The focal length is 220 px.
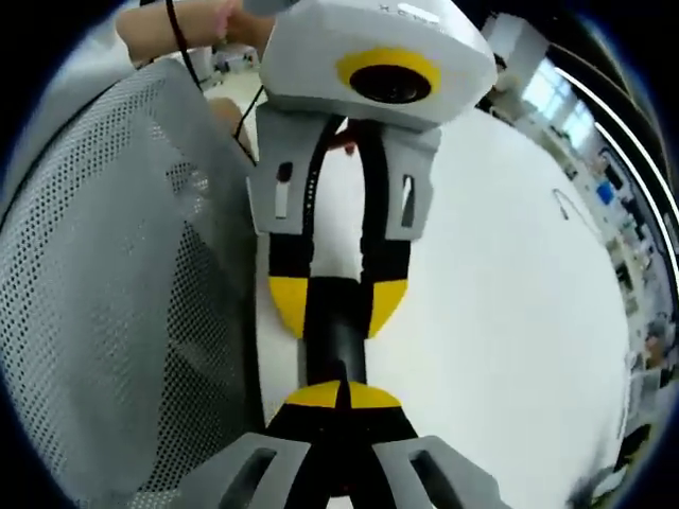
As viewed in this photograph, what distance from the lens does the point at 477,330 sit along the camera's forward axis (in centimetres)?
17.3

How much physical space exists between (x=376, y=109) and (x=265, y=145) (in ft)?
0.170

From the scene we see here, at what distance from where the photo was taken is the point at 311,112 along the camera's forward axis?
8.1 centimetres

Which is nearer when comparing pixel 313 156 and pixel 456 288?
pixel 313 156

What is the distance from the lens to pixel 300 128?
8.5 centimetres

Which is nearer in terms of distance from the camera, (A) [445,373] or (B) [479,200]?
(A) [445,373]

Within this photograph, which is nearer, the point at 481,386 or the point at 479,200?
the point at 481,386

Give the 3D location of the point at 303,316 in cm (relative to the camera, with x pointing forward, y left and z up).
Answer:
(13.4, 2.2, -2.7)

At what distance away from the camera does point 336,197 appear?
8.24 inches

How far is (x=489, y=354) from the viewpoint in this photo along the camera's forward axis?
0.164 meters

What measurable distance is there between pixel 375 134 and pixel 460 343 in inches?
6.73

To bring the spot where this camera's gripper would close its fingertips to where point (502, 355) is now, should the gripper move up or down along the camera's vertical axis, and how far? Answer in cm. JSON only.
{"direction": "down", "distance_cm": 2.6}

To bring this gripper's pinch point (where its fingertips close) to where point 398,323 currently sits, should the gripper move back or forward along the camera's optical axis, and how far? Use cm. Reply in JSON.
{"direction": "forward", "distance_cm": 3.8}

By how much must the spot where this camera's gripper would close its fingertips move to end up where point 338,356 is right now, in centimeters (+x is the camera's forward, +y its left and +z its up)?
(0.6, 1.2, 0.2)

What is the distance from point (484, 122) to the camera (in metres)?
0.453

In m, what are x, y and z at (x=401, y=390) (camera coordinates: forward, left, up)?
(0.144, -0.045, -0.087)

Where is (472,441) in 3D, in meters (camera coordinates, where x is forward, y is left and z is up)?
(0.127, -0.116, -0.148)

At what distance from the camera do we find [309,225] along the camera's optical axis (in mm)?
115

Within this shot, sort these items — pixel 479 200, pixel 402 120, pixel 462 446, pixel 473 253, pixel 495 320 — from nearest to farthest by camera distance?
pixel 402 120
pixel 462 446
pixel 495 320
pixel 473 253
pixel 479 200

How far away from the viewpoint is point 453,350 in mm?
162

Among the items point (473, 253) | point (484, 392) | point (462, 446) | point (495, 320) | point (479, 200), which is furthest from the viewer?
point (479, 200)

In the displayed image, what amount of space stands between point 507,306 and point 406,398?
14.8cm

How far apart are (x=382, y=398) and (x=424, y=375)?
0.086 m

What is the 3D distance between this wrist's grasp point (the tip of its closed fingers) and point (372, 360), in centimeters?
2.8

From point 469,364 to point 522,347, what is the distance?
85 mm

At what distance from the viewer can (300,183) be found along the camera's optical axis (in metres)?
0.100

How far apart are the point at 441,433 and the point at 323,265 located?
0.170 m
